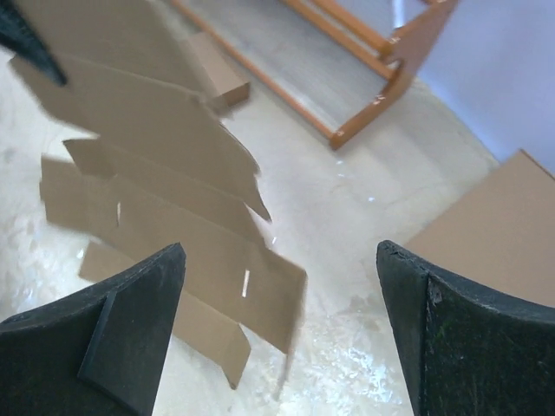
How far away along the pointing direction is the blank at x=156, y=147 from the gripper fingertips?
0.118 m
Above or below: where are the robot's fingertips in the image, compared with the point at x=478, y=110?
below
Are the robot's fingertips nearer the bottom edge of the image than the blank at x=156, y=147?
yes
